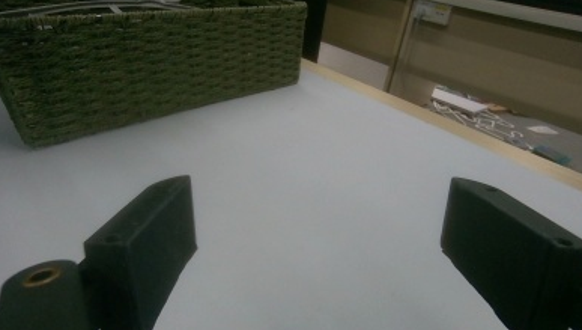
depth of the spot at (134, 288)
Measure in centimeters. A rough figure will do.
7 centimeters
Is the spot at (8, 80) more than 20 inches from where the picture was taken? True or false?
False
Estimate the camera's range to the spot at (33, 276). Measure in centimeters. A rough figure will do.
6 centimeters
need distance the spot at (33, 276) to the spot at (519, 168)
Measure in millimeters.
449 millimeters
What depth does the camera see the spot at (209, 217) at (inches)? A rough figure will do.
11 inches
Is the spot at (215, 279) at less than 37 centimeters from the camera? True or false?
True
